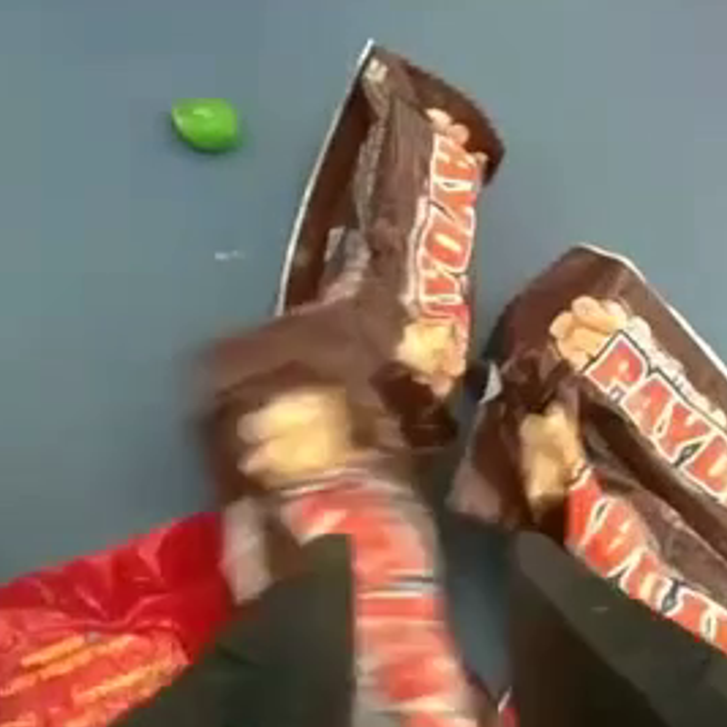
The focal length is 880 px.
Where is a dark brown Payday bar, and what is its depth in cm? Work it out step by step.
Location: (385, 227)
Edges: (296, 229), (470, 259)
Span in the image = sqrt((470 - 296)^2 + (259 - 229)^2) = 177 px
True span: about 3.7 cm
Distance = focal length * true span / span in the image = 880 * 3.7 / 177 = 18.4 cm
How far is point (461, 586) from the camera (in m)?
0.17
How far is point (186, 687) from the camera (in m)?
0.07
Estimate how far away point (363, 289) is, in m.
0.16
